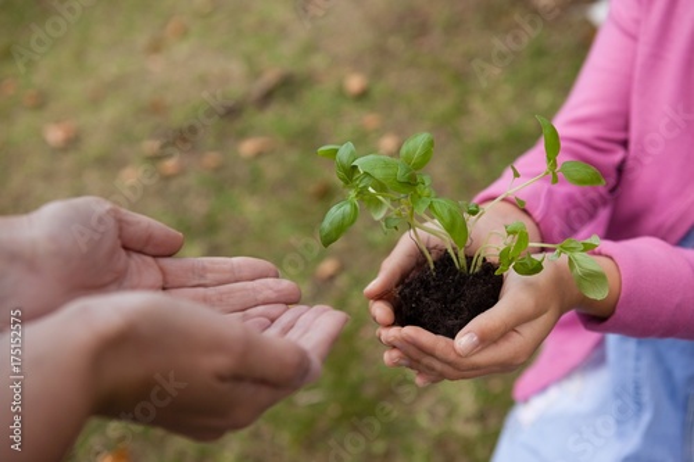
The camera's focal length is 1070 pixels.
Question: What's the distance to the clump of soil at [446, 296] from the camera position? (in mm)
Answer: 670 mm.

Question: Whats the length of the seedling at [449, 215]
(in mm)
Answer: 171 mm.

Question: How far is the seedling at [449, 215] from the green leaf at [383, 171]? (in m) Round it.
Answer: 0.04 m.

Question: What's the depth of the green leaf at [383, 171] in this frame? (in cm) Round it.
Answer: 61 cm.

